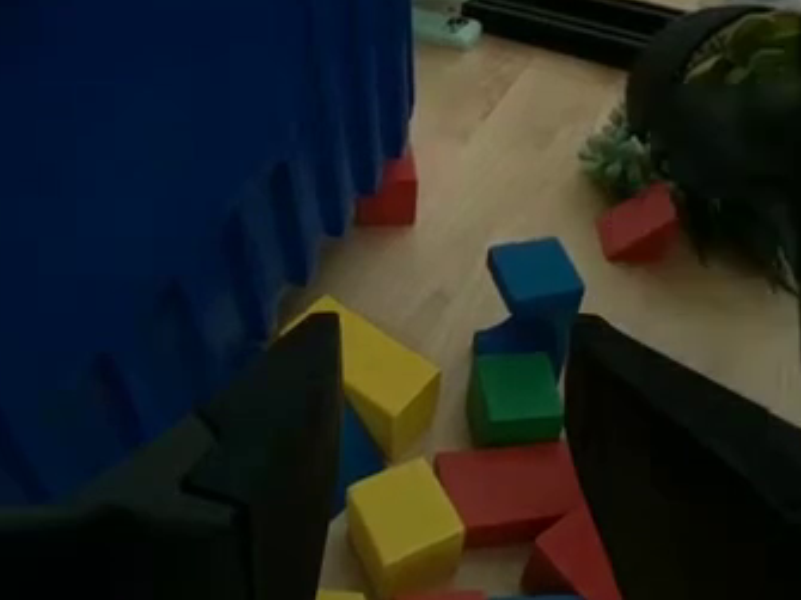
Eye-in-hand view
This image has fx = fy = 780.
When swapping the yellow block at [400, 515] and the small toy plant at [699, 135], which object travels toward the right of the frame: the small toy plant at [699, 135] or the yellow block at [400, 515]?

the yellow block

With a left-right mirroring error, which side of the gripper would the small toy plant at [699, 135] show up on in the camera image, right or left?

left

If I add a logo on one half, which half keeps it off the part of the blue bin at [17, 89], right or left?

right

